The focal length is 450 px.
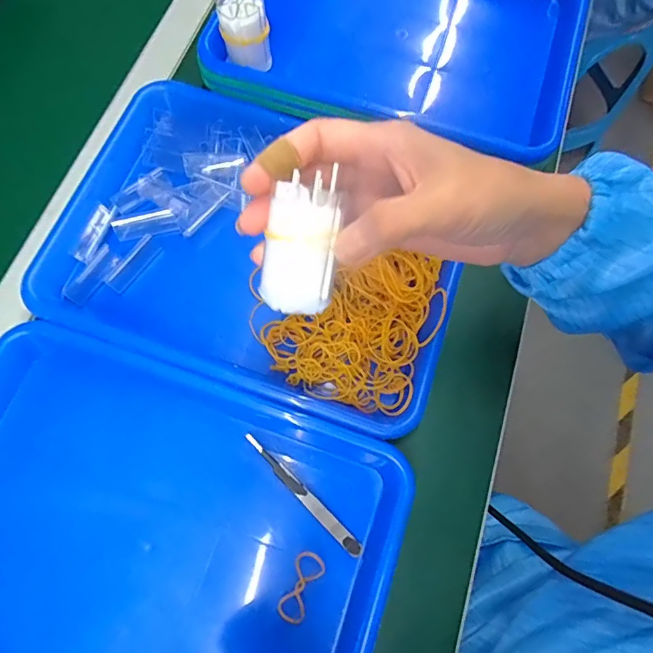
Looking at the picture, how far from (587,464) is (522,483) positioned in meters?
0.17

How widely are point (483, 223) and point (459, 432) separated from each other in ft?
0.69

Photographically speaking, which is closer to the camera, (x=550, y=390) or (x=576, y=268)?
(x=576, y=268)

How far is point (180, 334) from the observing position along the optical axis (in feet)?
1.21

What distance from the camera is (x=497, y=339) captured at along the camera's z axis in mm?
403

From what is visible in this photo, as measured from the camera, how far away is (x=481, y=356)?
403mm

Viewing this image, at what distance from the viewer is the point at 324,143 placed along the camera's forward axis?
0.23 meters

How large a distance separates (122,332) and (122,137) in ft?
0.62

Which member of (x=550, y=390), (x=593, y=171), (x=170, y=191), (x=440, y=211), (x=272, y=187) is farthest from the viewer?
(x=550, y=390)

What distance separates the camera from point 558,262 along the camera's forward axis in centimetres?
25.5

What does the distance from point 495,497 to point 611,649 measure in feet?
1.06

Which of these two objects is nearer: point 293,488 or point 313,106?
point 293,488

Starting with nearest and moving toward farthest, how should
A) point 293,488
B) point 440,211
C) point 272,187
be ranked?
point 440,211 < point 272,187 < point 293,488

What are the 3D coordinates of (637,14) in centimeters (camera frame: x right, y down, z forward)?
(63.1, -63.3, 91.8)

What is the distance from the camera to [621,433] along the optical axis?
3.664 feet

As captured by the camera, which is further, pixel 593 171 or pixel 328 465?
pixel 328 465

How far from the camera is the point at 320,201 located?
22.3cm

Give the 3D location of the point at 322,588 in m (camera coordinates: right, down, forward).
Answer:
(-0.003, 0.189, 0.326)

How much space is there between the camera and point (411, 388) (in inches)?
13.92

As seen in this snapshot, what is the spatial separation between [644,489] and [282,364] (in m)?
1.11

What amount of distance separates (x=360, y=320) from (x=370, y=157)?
0.16 m

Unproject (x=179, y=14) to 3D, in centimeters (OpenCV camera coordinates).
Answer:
(-16.0, -34.0, 49.4)

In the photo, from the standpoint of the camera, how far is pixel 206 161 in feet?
1.33
